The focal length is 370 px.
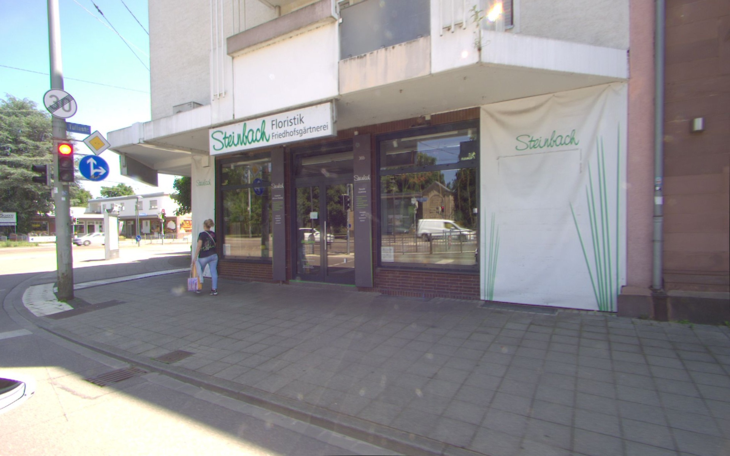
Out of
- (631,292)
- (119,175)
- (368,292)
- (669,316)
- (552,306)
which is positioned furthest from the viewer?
(119,175)

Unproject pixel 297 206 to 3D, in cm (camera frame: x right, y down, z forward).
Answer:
(-160, -65, 880)

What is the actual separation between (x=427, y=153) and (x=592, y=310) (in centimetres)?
503

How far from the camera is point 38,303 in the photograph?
796 centimetres

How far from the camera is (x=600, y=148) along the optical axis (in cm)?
555

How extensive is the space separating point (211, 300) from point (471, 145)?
5.76 meters

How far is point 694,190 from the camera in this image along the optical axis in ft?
16.6

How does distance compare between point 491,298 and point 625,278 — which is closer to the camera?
point 625,278

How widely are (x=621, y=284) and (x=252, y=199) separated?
9.29m

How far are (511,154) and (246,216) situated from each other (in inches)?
274

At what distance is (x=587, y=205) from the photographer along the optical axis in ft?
18.6

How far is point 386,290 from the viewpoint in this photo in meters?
7.40

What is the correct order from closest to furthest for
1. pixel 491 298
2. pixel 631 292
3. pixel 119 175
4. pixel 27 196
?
1. pixel 631 292
2. pixel 491 298
3. pixel 119 175
4. pixel 27 196

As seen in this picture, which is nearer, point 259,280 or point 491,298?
point 491,298

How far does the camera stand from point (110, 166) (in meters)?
8.76

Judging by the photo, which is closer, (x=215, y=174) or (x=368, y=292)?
(x=368, y=292)

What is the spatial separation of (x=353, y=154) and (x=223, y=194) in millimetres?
3775

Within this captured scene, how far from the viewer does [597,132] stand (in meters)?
5.57

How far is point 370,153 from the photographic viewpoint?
7.46m

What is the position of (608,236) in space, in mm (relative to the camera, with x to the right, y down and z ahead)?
(3594, 24, 5531)

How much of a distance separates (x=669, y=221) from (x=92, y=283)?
12938 millimetres

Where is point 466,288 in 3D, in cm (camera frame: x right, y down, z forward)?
(181, 93, 668)

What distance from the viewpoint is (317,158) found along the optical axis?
9803 mm
